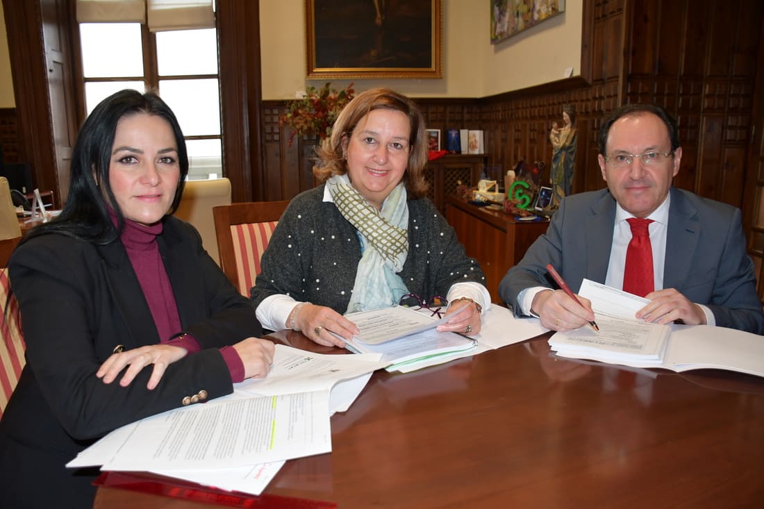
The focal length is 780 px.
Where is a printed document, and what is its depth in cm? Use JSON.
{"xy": [223, 434], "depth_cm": 97.2}
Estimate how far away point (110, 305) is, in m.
1.168
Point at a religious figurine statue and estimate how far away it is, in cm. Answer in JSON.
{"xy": [562, 156], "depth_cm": 282.1}
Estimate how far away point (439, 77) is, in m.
4.015
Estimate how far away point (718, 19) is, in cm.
267.1
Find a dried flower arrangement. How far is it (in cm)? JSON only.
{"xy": [316, 111], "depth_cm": 321.3}
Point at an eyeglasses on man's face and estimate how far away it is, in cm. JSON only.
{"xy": [642, 157], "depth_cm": 149.7}
